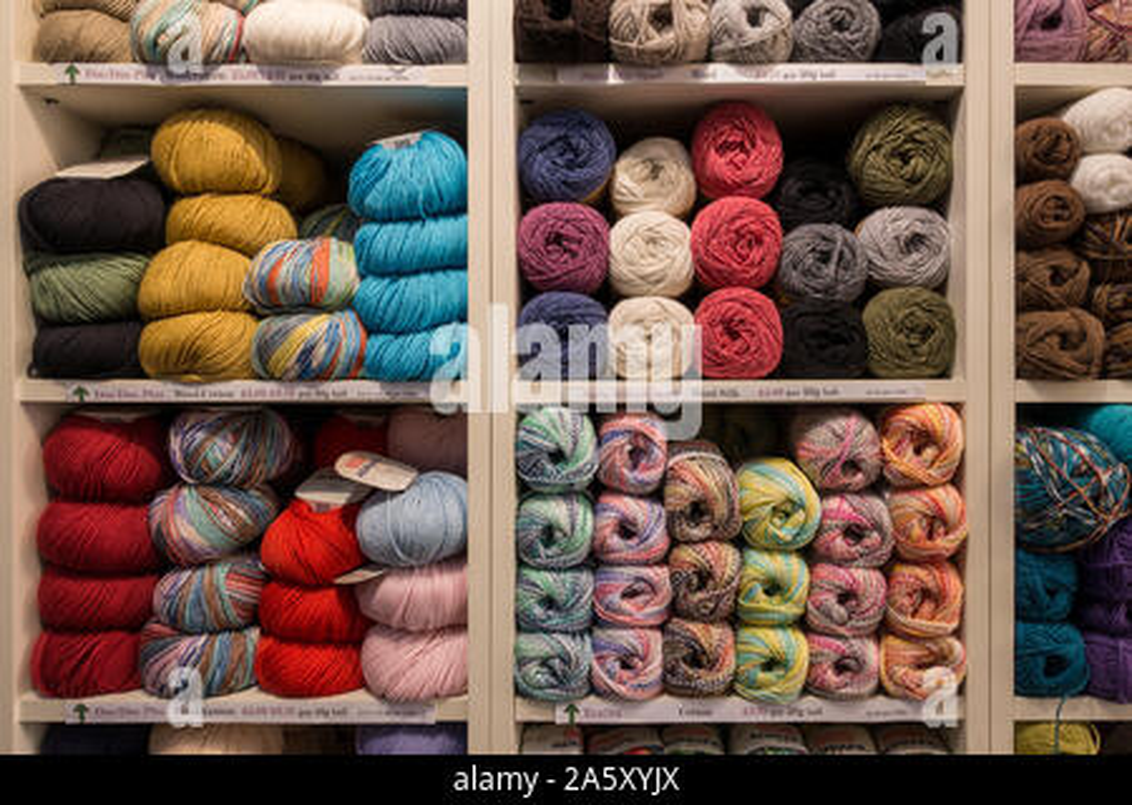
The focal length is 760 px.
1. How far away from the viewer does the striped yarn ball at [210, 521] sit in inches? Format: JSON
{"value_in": 28}
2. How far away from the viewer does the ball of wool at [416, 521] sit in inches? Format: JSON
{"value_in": 27}
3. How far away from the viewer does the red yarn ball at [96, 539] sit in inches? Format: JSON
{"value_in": 28}
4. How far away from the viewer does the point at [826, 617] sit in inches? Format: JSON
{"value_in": 28}
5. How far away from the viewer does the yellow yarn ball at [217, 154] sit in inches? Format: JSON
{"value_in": 28}
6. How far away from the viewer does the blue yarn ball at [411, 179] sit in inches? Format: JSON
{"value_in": 27}
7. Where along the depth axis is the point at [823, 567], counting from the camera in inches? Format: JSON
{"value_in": 28}
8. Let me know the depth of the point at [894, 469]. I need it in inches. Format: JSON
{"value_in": 28}
